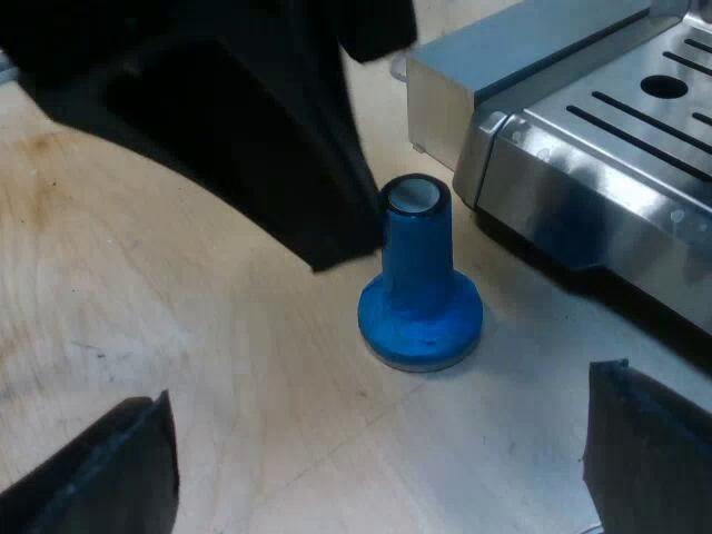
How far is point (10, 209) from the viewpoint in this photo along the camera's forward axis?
1.171 ft

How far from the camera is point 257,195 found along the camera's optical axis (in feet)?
0.490

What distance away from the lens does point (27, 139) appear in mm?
402

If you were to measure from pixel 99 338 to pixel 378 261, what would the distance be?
125 mm

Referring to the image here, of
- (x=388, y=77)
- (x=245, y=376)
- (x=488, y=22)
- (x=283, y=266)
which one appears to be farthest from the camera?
(x=388, y=77)

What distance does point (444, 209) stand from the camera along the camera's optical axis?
23.0 centimetres

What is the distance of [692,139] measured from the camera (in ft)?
0.866

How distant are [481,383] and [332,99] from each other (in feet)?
0.518

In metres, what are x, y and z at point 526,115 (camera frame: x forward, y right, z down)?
(0.284, 0.067, -0.068)

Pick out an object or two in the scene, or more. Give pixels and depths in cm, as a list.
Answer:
- tamper (419, 285): 24.9 cm

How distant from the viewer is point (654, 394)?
91 millimetres

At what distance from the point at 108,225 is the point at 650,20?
0.944 ft

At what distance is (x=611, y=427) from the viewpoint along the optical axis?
0.098 metres

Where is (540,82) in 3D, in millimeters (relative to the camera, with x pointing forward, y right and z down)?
(307, 78, -88)

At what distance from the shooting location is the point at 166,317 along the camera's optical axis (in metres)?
0.296

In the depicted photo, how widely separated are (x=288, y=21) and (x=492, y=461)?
17.6cm

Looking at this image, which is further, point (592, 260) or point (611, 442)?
point (592, 260)

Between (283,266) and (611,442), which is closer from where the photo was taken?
(611,442)
